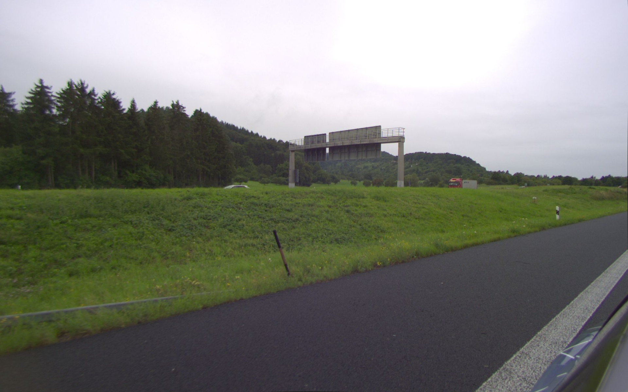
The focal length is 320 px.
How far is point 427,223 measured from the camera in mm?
15271

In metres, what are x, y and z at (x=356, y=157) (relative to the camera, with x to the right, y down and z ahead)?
(6.44, -4.54, 44.51)

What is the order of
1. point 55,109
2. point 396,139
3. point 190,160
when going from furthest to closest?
point 190,160 > point 55,109 > point 396,139

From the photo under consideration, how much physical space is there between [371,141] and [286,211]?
31.1 metres

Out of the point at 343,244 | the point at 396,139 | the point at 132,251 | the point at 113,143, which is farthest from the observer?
the point at 113,143

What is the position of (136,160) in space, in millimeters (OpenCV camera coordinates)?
(-32119, -5700, 60228)

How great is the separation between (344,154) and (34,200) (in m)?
40.2

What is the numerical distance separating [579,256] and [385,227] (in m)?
6.34

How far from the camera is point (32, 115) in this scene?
4398 cm

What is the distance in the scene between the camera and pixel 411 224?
14.4 m

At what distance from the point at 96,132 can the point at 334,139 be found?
3785cm

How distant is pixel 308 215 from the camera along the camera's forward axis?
12447 mm

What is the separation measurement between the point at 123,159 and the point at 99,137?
10847 millimetres

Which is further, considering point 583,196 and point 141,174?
point 141,174

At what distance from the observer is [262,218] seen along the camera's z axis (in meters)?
11.0

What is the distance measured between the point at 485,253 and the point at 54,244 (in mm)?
9956

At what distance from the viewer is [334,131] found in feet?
156

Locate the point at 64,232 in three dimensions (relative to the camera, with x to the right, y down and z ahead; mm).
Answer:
(-5559, 883, 7348)

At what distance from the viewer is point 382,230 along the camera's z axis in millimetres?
12941

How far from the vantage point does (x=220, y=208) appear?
11.2 meters

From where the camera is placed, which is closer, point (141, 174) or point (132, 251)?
point (132, 251)

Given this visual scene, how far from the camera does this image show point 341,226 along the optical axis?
473 inches

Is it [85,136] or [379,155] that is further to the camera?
[85,136]
